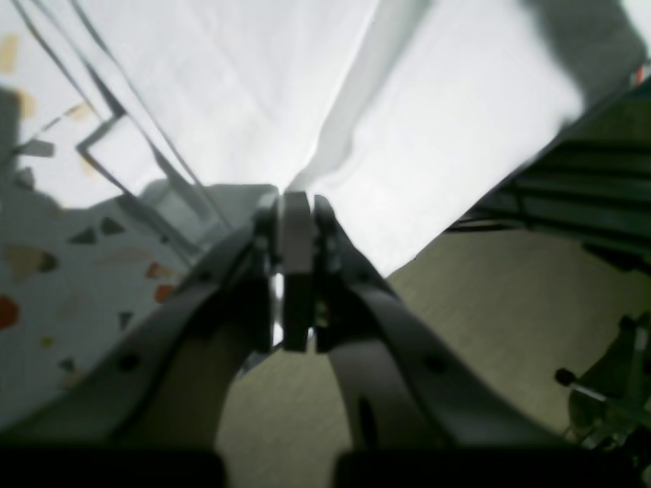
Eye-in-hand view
Q1. Determine whether pixel (192, 199) is positioned at a distance of less than 9 cm from the camera.
Options: Yes | No
A1. No

Q2. How far is pixel (169, 312) from pixel (475, 126)?
Options: 18.3 cm | 48.6 cm | 29.8 cm
A2. 18.3 cm

Q3. is pixel (349, 57) further away than 24 cm from cam
Options: Yes | No
A3. No

Q4. Tell me the distance from the viewpoint to pixel (29, 80).
Options: 17.3 cm | 11.9 cm | 25.1 cm
A4. 11.9 cm

Q5. Depth-wise, which is further back, pixel (475, 126) or pixel (169, 312)?
Options: pixel (169, 312) | pixel (475, 126)
A5. pixel (475, 126)

Q6. Which is nearest the camera out of pixel (222, 83) and pixel (426, 107)?
Options: pixel (222, 83) | pixel (426, 107)
A6. pixel (222, 83)

